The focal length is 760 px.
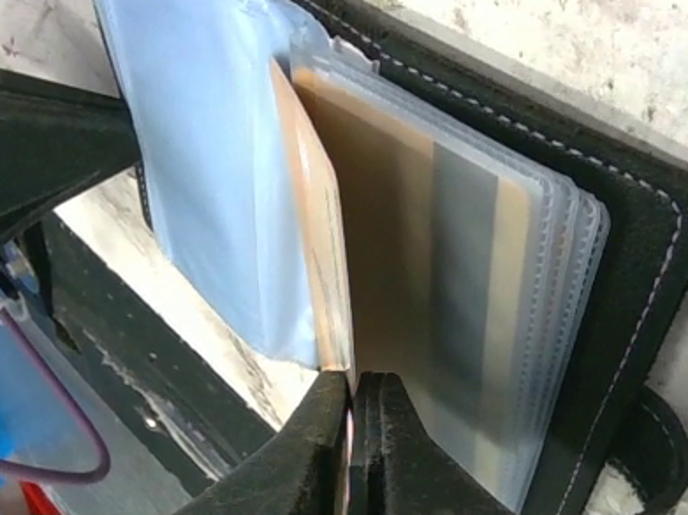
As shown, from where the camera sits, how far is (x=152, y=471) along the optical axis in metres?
0.411

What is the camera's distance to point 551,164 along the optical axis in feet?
0.361

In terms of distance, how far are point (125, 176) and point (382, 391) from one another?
153 mm

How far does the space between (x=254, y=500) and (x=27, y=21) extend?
8.44 inches

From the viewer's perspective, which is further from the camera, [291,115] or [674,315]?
[291,115]

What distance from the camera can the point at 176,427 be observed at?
1.093 feet

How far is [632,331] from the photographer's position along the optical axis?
0.111 meters

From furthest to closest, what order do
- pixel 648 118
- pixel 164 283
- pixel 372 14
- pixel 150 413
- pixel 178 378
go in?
1. pixel 150 413
2. pixel 178 378
3. pixel 164 283
4. pixel 372 14
5. pixel 648 118

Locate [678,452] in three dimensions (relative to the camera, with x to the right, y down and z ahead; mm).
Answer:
(54, 31, 118)

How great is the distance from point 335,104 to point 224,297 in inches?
3.51

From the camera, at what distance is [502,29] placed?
113 mm

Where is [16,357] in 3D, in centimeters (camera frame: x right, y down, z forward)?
(-23.3, 7.2, 55.7)

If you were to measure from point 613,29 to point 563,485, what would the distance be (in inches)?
3.24

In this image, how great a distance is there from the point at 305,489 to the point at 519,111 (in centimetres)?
6.1

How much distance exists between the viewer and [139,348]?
1.084 feet

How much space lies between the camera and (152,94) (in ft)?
0.608

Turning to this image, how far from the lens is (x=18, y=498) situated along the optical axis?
2.065 metres

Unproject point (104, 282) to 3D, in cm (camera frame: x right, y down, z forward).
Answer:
(-9.9, 1.1, 32.5)

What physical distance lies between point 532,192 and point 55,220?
27.3 cm

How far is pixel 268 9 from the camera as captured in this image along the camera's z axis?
139mm

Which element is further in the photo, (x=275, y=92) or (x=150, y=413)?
(x=150, y=413)

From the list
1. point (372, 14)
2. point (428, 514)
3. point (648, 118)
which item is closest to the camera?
point (428, 514)

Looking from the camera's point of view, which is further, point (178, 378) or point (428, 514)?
point (178, 378)
